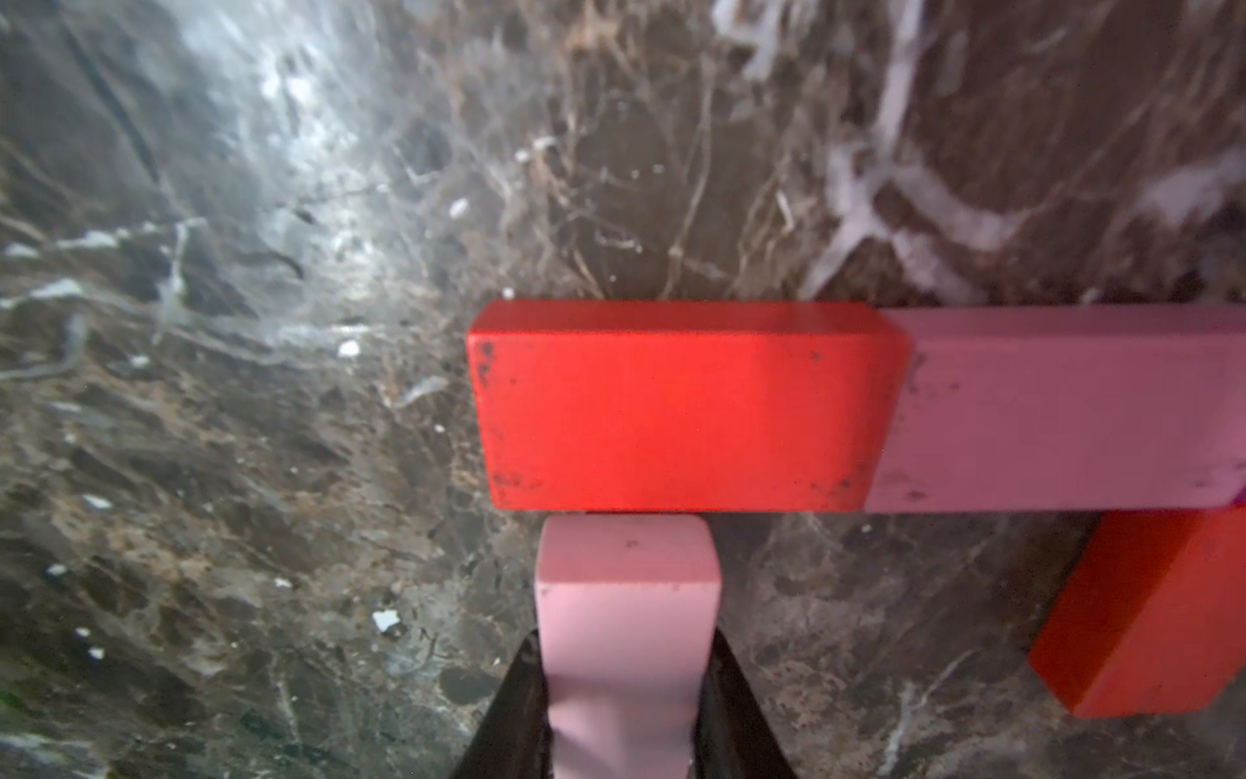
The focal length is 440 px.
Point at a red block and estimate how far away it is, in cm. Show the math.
Location: (646, 407)
Endpoints: (476, 405), (893, 408)
Apparent size = sqrt((893 - 476)^2 + (408 - 405)^2) = 417 px
Actual size: about 6.1 cm
Distance from the camera = focal length * actual size / apparent size = 440 * 6.1 / 417 = 6.4 cm
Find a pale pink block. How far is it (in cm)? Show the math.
Location: (629, 580)
Endpoints: (540, 646), (710, 646)
Apparent size = 710 - 540 = 170 px
Actual size: about 2.9 cm
Distance from the camera = focal length * actual size / apparent size = 440 * 2.9 / 170 = 7.5 cm
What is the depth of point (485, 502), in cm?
9.1
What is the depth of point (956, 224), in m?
0.067
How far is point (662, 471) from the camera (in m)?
0.069
